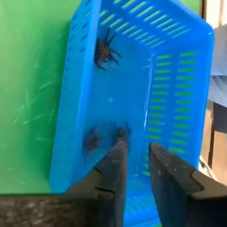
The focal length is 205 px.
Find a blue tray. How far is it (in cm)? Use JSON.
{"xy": [169, 75], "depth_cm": 18.0}
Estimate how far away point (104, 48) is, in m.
0.160
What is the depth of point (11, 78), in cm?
12.6
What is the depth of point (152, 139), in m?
0.184
